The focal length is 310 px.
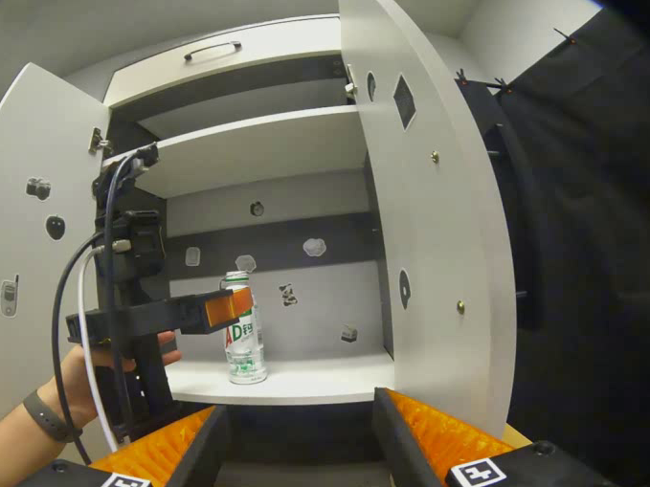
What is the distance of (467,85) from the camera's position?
1056 mm

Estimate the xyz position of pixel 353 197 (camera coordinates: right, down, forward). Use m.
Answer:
(0.066, -0.119, 0.688)

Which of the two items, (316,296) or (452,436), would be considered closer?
(452,436)

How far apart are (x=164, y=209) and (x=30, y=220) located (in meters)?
0.429

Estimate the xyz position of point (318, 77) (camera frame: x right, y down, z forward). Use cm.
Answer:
(-0.2, -38.4, 53.7)

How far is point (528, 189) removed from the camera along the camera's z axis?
2.937ft

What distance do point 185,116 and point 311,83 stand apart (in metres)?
0.292

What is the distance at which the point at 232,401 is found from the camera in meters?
0.362

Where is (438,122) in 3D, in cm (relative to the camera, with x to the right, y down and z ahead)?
(7.1, -8.5, 16.7)

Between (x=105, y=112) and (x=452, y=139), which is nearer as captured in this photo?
(x=452, y=139)

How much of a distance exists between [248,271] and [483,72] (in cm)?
209.6

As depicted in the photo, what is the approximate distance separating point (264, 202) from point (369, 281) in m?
0.317

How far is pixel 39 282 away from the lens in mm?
280

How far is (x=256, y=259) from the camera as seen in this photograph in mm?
683

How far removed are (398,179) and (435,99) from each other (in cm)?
12.4

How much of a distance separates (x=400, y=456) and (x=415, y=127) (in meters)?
0.227

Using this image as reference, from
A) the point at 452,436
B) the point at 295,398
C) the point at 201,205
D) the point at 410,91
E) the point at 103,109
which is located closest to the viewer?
the point at 452,436

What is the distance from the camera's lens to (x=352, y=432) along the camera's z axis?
524 millimetres

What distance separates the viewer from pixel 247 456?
1.423ft

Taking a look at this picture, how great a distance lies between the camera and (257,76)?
0.504 metres

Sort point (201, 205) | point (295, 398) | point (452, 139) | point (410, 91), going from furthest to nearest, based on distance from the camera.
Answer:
point (201, 205) > point (295, 398) > point (410, 91) > point (452, 139)

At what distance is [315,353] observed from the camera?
2.049ft

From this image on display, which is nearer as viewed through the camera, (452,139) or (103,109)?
(452,139)
